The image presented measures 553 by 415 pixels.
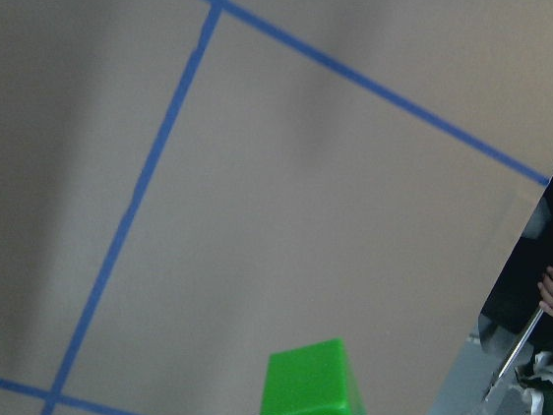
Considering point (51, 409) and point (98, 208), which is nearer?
point (98, 208)

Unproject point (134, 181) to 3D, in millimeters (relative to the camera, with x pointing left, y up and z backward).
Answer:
(124, 23, -396)

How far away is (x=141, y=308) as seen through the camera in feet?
1.433

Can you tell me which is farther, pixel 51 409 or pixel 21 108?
pixel 51 409

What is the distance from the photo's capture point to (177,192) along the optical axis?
40.6cm

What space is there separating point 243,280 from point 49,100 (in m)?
0.235

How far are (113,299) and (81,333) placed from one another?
47mm

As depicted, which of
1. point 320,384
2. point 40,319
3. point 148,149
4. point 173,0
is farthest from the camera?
point 40,319

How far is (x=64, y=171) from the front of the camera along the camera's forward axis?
15.02 inches

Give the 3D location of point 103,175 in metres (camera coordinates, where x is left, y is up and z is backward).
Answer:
(0.148, 0.027, -0.389)

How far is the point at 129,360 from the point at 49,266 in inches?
4.83

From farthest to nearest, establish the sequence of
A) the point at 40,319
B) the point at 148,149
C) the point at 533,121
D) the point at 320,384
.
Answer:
1. the point at 533,121
2. the point at 40,319
3. the point at 148,149
4. the point at 320,384

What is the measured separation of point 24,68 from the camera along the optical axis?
35.0cm

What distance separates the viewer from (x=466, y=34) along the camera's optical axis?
41.3 centimetres

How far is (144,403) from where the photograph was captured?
1.540 ft

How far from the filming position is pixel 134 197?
401 mm

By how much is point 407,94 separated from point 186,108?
0.668 ft

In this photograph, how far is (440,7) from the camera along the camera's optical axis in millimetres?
401

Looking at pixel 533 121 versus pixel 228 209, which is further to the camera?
pixel 533 121

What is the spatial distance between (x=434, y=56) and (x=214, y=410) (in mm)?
421

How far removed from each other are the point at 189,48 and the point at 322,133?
0.138m

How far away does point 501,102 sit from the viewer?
444mm

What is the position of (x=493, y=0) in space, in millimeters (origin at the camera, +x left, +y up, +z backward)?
(-197, 188, -407)
